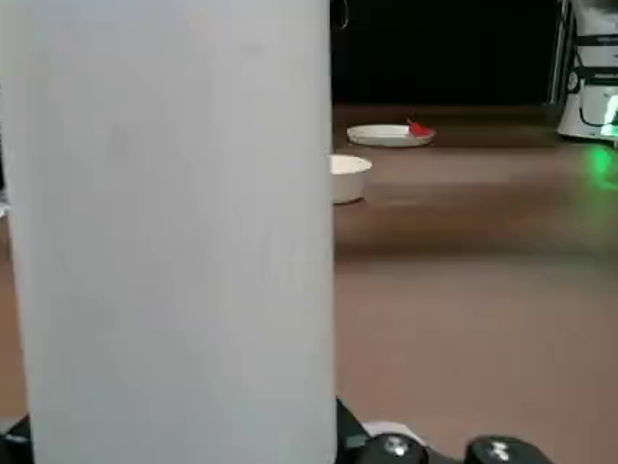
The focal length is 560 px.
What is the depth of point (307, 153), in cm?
9.1
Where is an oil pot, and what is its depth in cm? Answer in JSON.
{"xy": [157, 193], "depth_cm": 7.9}
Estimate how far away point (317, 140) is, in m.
0.093
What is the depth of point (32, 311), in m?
0.091
